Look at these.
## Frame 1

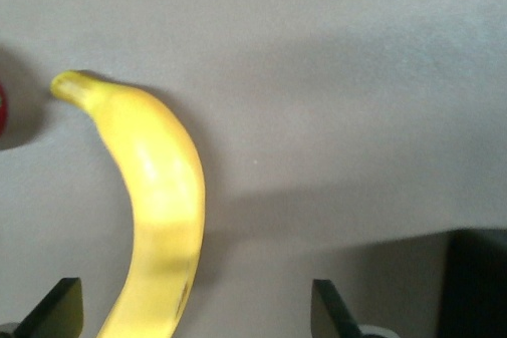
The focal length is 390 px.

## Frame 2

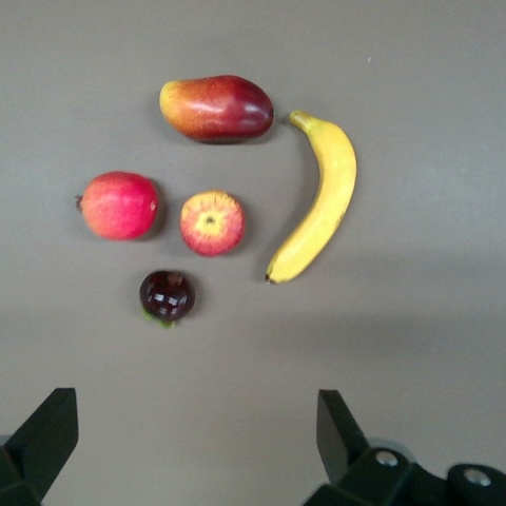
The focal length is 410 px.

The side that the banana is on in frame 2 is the right.
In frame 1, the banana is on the left.
